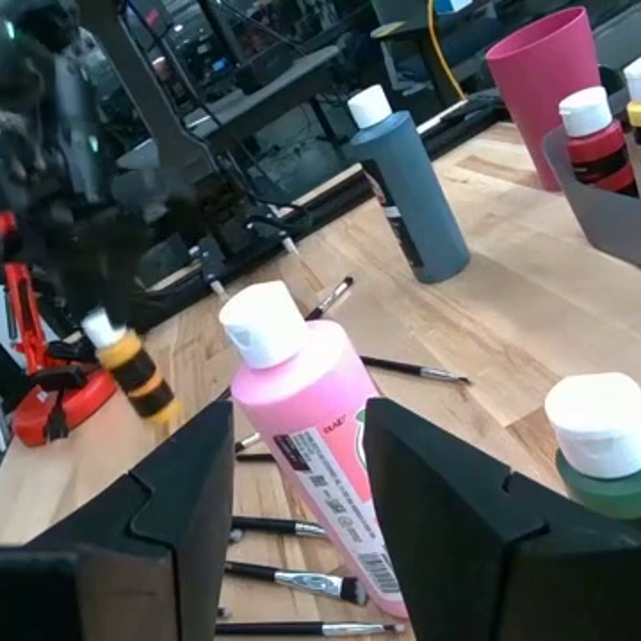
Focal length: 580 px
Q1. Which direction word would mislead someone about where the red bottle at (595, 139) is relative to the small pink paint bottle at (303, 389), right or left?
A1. left

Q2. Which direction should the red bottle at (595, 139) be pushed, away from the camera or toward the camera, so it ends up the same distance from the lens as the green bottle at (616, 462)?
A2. toward the camera

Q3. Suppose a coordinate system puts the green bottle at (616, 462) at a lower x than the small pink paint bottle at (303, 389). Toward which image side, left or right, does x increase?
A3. left

